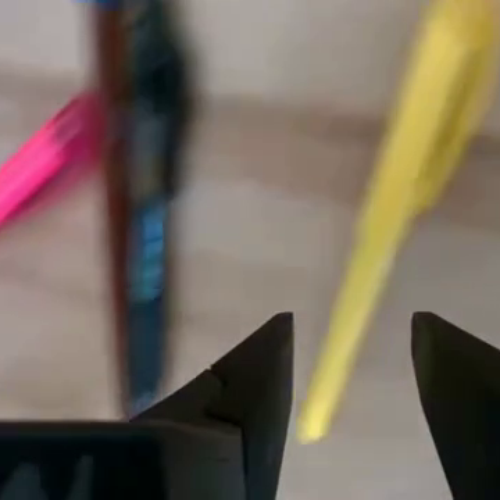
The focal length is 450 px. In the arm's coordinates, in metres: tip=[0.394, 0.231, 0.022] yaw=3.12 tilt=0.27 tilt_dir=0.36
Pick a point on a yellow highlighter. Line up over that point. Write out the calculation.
Yellow highlighter: pixel (453, 64)
Spot straight below the gripper: (362, 297)
Offset right in the picture: about 0.017 m
Offset up in the picture: about 0.058 m
Picture right, in the arm's axes = (cos(yaw), sin(yaw)) = (cos(3.12), sin(3.12)) = (-1.000, 0.022)
Picture up, in the arm's axes = (-sin(yaw), cos(yaw)) = (-0.022, -1.000)
Move = offset right * picture right + offset up * picture up = 0.017 * (-1.000, 0.022) + 0.058 * (-0.022, -1.000) = (-0.018, -0.058) m
Goal = tip + move = (0.394, 0.231) + (-0.018, -0.058) = (0.376, 0.173) m
Length of the move = sqrt((-0.018)^2 + (-0.058)^2) = 0.061 m
Lined up before the move (within 0.02 m)? 0.061 >= 0.02, so no
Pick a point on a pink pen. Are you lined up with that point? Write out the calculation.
Pink pen: pixel (59, 145)
Spot straight below the gripper: (362, 297)
Offset right in the picture: about -0.088 m
Offset up in the picture: about 0.036 m
Picture right, in the arm's axes = (cos(yaw), sin(yaw)) = (cos(3.12), sin(3.12)) = (-1.000, 0.022)
Picture up, in the arm's axes = (-sin(yaw), cos(yaw)) = (-0.022, -1.000)
Move = offset right * picture right + offset up * picture up = -0.088 * (-1.000, 0.022) + 0.036 * (-0.022, -1.000) = (0.087, -0.038) m
Goal = tip + move = (0.394, 0.231) + (0.087, -0.038) = (0.481, 0.193) m
Length of the move = sqrt(0.087^2 + (-0.038)^2) = 0.095 m
Lined up (within 0.02 m)? 0.095 >= 0.02, so no
